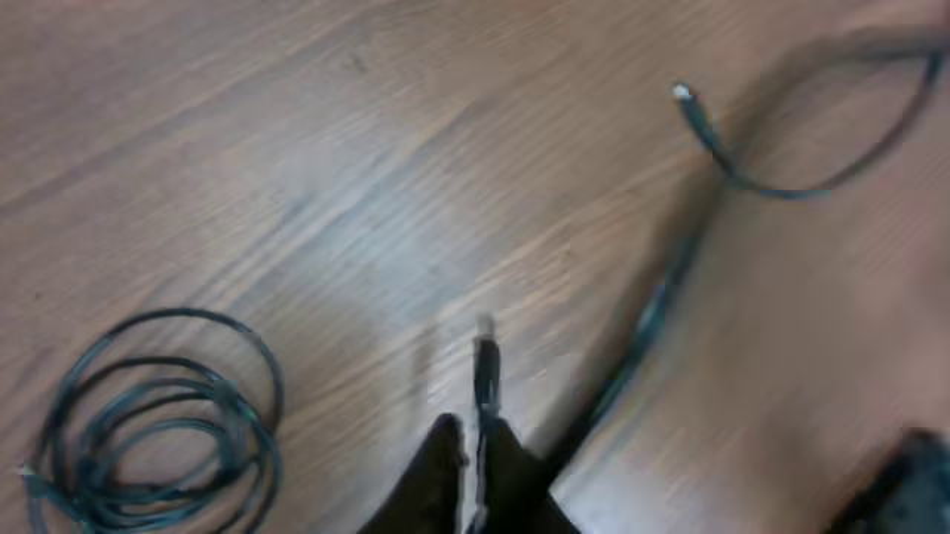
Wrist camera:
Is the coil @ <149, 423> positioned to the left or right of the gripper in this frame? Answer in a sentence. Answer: To center on the coil @ <149, 423>, the arm must translate left.
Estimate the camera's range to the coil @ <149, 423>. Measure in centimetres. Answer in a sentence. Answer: The depth of the coil @ <149, 423> is 31.0 cm.
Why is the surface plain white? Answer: The surface isn't plain white; it is brown with a wood-grain look.
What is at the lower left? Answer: It is a dark, bluish-green cable or cord wound into loops.
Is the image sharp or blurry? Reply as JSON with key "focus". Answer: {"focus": "blurry"}
